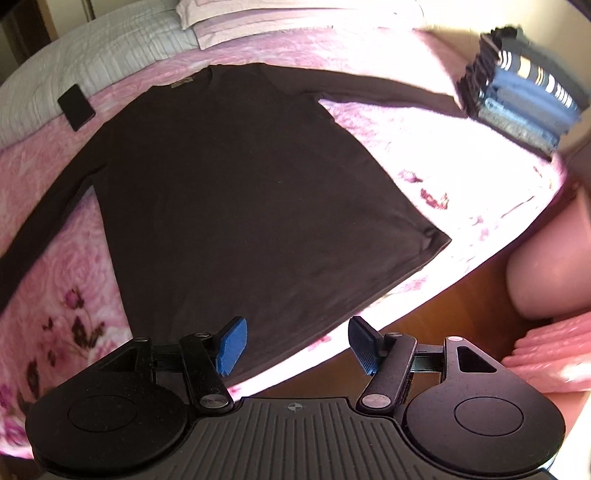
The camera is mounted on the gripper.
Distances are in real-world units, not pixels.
Prompt: How far from point x=379, y=233 is point x=455, y=133? No need to be exact. Answer in a sentence.
Response: The 3D distance between point x=455, y=133 and point x=379, y=233 comes to 47 centimetres.

Prompt: How far from point x=195, y=226 is point x=113, y=111? No need to be exact. Answer in a sentence.
Response: The 3D distance between point x=113, y=111 and point x=195, y=226 comes to 47 centimetres.

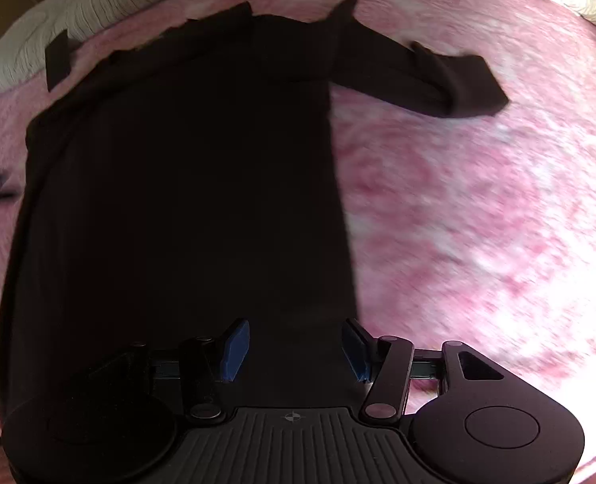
Prompt: How far from point x=487, y=291 is point x=398, y=79? No need to be exact. Answer in a sentence.
Response: The 3D distance between point x=398, y=79 and point x=487, y=291 comes to 25 centimetres.

Prompt: How far from point x=354, y=168 is point x=269, y=216? No need to be exact. Answer in a sentence.
Response: The 3D distance between point x=269, y=216 and point x=354, y=168 comes to 9 centimetres.

